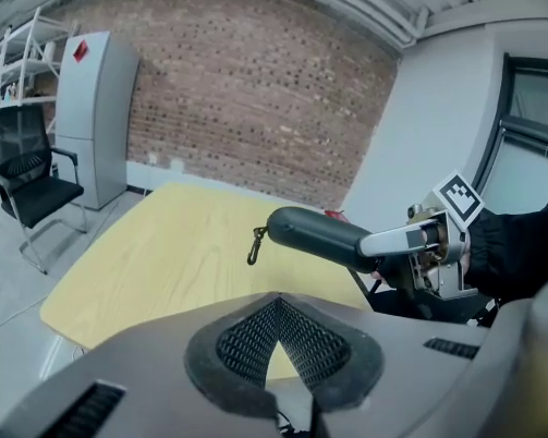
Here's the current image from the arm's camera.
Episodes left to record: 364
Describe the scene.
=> A gripper's wide-angle camera looks across a light wooden-topped table in a room with a brick wall. A second gripper device on the right holds a dark cylindrical object with a small clip hanging from it. A black chair and a tall pale cabinet stand at the left.
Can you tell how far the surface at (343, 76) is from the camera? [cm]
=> 128 cm.
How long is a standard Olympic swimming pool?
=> 50 metres
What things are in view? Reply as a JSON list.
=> ["table", "chair", "fridge-like cabinet", "brick wall", "shelving", "window", "hand-held gripper", "black cylindrical object with a clip", "square black-and-white marker"]
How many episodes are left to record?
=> There are 364 episodes left to record.
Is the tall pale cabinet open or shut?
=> The tall pale cabinet is shut.
